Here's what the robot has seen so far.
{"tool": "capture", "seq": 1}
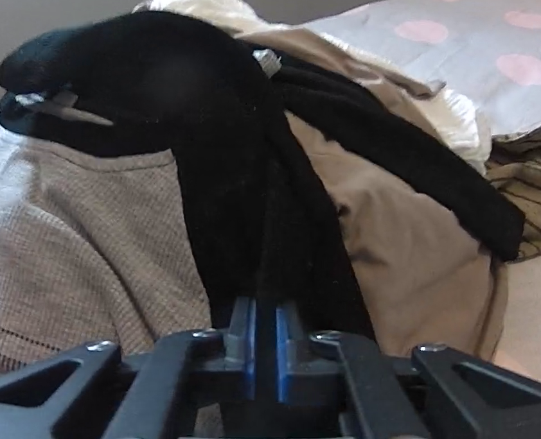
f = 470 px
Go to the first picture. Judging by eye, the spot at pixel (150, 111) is 222 mm from the camera.
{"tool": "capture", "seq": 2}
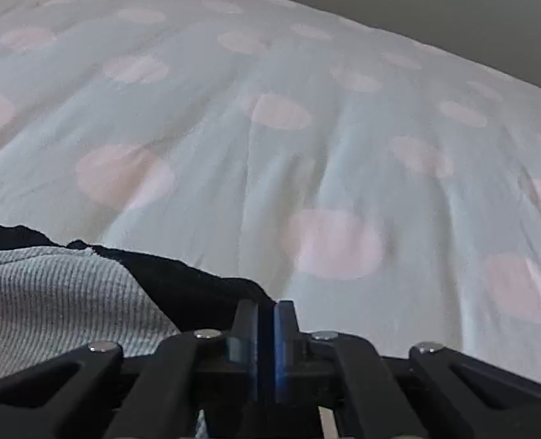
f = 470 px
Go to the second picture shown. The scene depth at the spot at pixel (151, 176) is 351 mm.
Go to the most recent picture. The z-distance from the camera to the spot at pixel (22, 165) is 322 mm.
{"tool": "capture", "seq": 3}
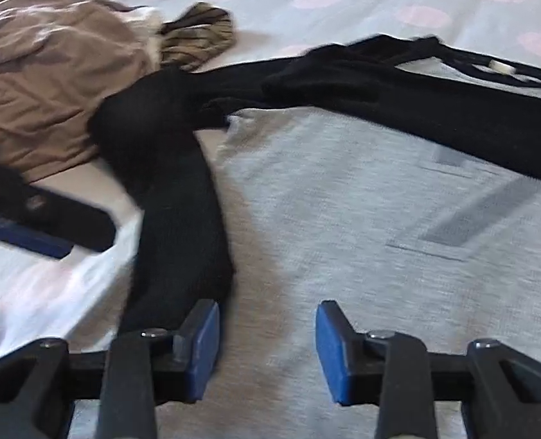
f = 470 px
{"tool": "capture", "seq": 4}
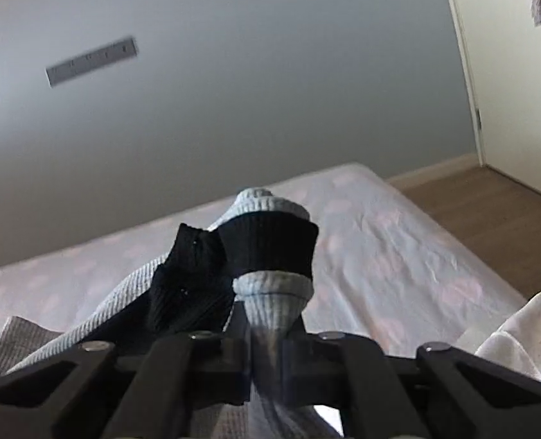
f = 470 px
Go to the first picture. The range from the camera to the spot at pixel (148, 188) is 218 mm.
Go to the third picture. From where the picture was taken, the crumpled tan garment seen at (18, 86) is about 360 mm away.
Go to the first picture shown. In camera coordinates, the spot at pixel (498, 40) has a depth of 570 mm.
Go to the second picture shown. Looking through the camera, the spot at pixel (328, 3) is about 1582 mm away.
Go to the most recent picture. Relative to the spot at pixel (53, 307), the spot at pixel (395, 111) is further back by 1089 mm.
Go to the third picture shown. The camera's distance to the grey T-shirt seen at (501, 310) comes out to 217 mm.
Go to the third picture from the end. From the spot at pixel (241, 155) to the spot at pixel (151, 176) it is 83 mm.
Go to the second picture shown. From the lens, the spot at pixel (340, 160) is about 433 mm away.
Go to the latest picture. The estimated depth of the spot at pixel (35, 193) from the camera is 2118 mm.
